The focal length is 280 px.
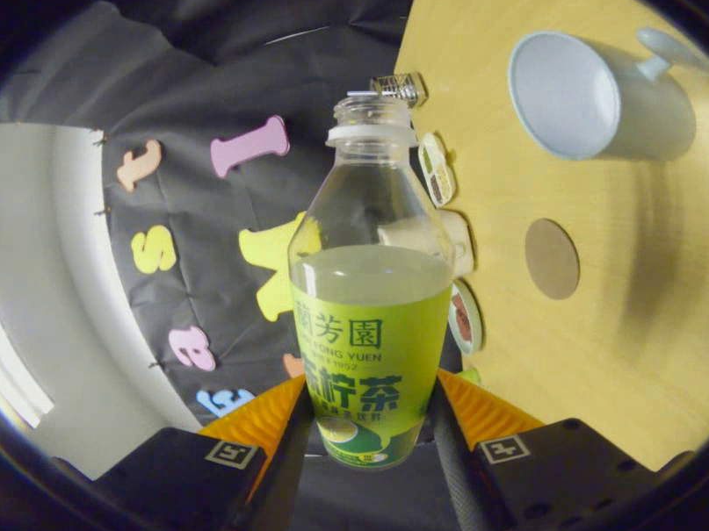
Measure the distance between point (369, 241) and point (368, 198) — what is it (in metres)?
0.01

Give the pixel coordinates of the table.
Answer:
[664,322]

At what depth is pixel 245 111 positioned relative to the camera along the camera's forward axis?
0.81 m

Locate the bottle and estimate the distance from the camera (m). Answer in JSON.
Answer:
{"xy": [371, 305], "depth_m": 0.079}

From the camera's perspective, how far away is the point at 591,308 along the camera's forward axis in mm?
211

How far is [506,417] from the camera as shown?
79 mm

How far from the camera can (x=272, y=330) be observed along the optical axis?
0.99 metres

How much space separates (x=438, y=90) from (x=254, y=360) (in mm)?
1175

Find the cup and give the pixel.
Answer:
(584, 97)

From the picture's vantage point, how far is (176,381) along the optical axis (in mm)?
1080

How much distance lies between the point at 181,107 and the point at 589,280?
1343mm

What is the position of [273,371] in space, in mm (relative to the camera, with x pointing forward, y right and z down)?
(1025, -327, 486)

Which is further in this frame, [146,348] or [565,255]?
[146,348]

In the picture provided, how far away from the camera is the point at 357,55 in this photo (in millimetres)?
694

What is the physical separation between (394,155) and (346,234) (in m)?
0.04

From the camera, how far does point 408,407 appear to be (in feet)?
0.31

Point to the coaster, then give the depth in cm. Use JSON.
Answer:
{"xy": [553, 258], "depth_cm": 27.8}

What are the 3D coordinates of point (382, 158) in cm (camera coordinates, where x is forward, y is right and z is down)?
(8.6, 0.9, -4.0)

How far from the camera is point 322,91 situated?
76.1 cm

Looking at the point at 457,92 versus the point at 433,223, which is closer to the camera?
the point at 433,223
